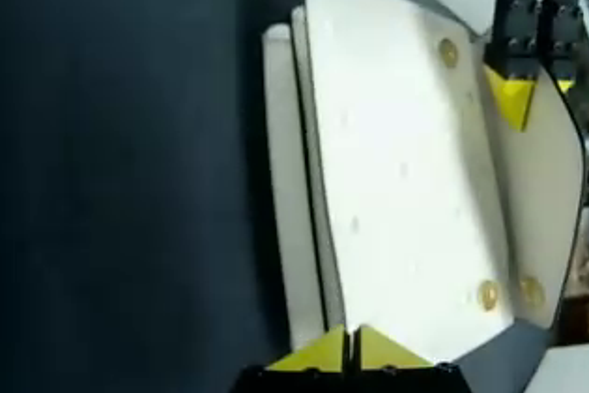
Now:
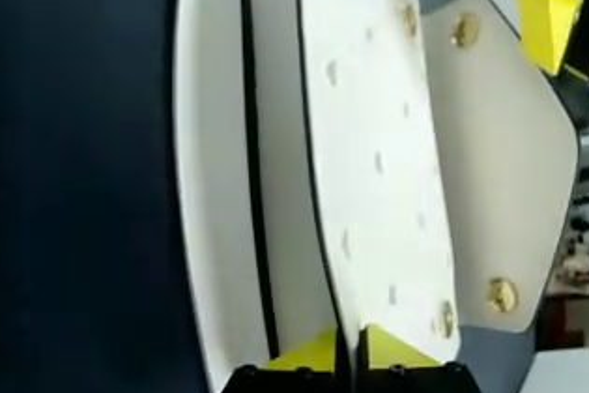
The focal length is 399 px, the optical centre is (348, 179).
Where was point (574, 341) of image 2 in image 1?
out of view
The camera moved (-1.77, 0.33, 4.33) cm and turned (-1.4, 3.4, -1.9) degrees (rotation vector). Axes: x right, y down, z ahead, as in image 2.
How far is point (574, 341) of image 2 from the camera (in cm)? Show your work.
Same point in image 1: out of view, so can't triangulate
Depth by eye ≈ 361.5 cm
